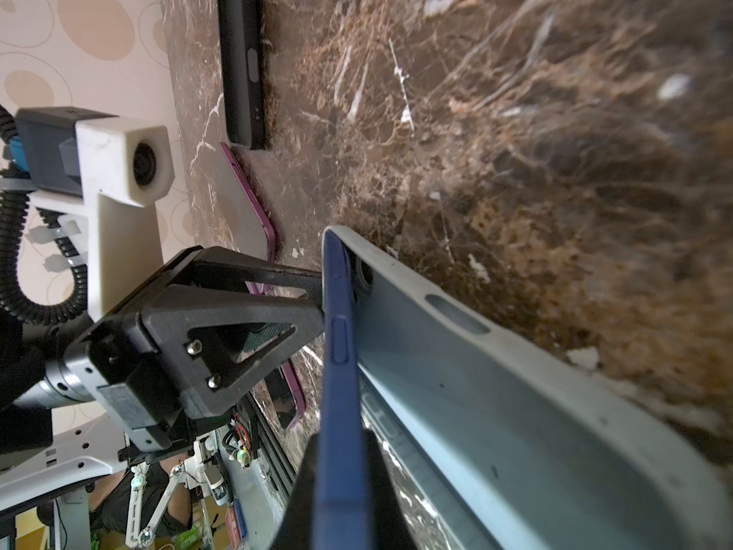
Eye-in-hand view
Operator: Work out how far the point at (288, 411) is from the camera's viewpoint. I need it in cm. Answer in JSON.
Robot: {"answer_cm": 26.7}
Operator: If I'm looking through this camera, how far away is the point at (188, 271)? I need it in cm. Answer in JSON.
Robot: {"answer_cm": 16.6}
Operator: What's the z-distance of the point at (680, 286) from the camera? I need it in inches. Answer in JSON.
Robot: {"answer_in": 2.7}
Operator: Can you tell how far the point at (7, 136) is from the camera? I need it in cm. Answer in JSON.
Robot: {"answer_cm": 13.2}
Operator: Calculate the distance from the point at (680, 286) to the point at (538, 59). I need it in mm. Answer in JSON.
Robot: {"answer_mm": 59}
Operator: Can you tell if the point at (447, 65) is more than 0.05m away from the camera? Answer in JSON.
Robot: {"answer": true}
